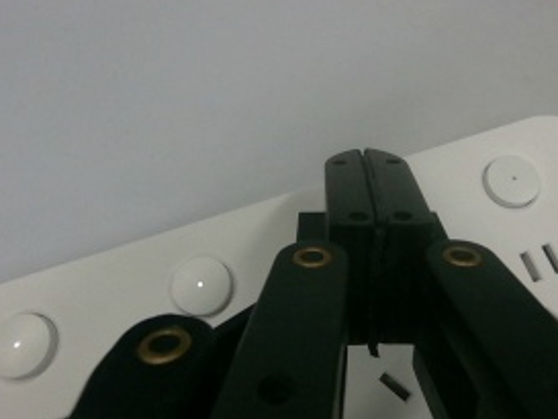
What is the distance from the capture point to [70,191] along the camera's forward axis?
6.13 inches

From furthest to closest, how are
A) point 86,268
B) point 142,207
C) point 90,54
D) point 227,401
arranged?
point 90,54
point 142,207
point 86,268
point 227,401

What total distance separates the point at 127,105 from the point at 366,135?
0.287 feet

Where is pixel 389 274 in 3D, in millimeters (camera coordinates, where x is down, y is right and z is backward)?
(11, 19, -75)

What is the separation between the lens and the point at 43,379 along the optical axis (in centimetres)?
10.4

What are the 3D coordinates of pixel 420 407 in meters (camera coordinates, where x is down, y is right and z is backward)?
(0.043, 0.031, -0.093)

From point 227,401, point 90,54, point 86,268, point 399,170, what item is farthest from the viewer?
point 90,54

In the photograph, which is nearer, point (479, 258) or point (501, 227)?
point (479, 258)

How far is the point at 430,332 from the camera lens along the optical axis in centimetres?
6.8

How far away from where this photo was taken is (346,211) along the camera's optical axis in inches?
3.09

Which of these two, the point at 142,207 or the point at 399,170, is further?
the point at 142,207

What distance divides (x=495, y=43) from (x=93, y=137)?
0.155 meters

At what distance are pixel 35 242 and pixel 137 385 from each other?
11.5 cm

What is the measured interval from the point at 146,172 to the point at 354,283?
0.102 metres

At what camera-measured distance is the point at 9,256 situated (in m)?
0.149

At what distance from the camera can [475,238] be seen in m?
0.106

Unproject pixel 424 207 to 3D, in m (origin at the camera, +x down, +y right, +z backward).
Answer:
(0.000, 0.027, -0.079)

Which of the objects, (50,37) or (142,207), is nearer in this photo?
(142,207)

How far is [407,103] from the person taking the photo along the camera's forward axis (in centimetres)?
15.7

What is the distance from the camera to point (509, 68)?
0.160 m

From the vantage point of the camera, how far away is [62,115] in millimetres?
168

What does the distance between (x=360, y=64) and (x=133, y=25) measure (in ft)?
0.302

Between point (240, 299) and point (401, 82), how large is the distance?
10.4 centimetres
